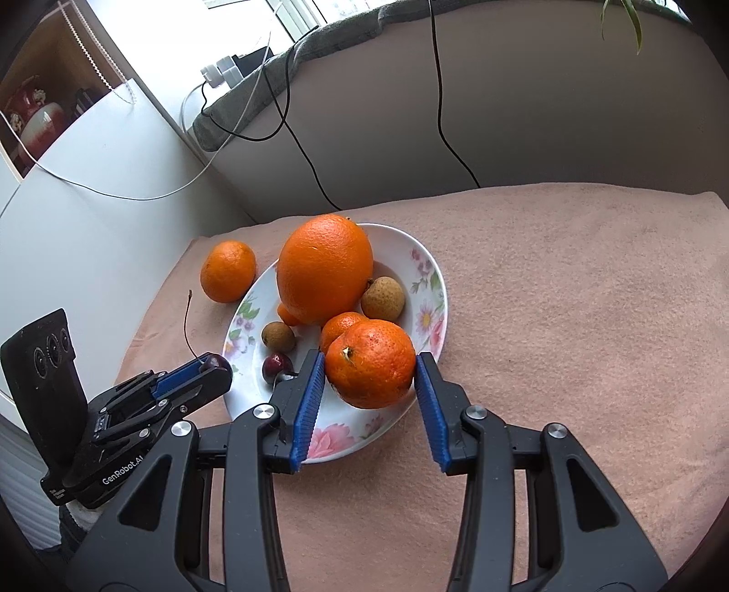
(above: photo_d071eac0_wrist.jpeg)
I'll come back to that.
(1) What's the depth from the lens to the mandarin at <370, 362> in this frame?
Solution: 4.1 inches
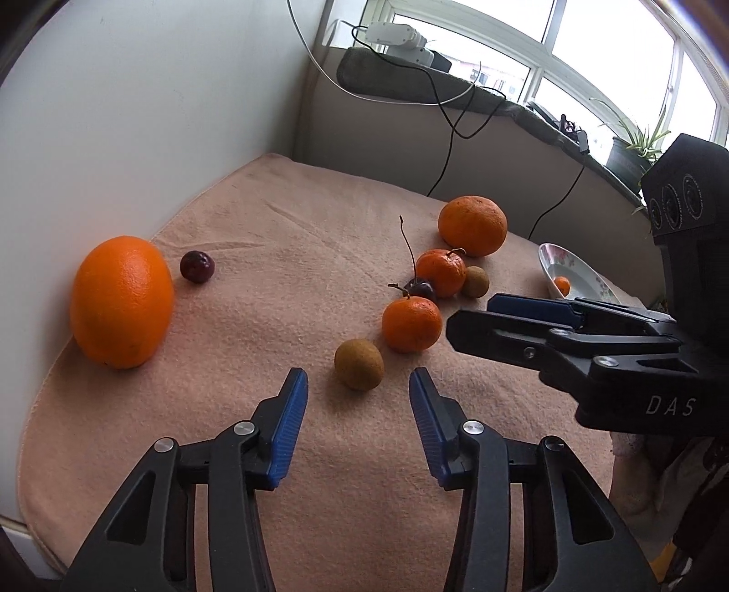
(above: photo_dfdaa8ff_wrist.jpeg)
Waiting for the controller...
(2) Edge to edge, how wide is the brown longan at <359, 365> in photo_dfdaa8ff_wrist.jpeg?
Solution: 1.0 inches
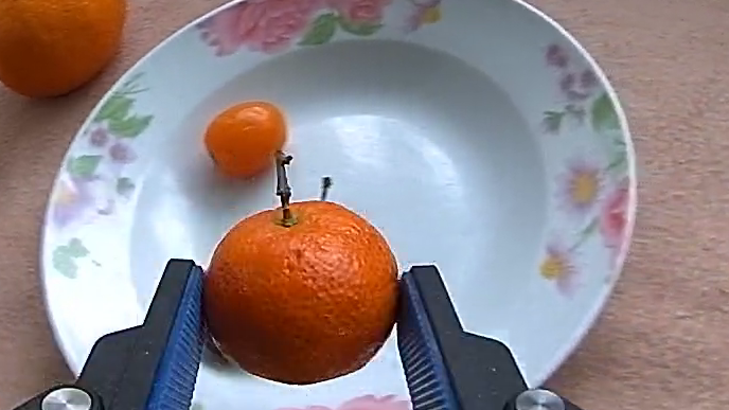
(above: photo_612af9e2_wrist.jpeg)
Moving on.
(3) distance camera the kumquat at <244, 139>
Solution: 8.5 inches
